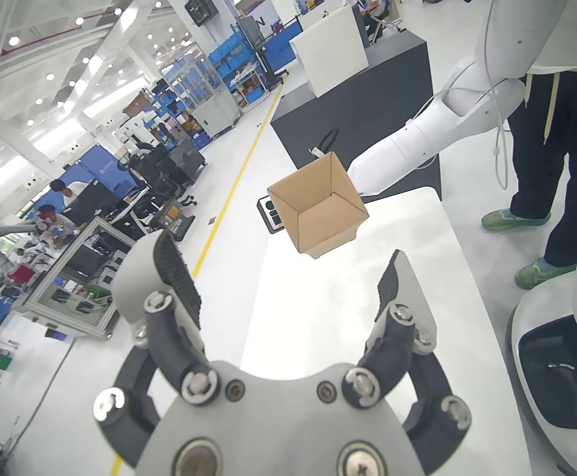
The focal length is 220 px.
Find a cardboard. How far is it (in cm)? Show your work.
Pixel: (321, 210)
Edges: (284, 226), (354, 188)
Apparent span = sqrt((354 - 284)^2 + (226 - 188)^2) = 80 px
Actual span ≈ 8.3 cm
Depth = focal length * actual span / apparent span = 220 * 8.3 / 80 = 22.8 cm
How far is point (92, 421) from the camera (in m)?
1.729
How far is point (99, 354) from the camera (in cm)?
232.1
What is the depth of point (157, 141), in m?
4.279
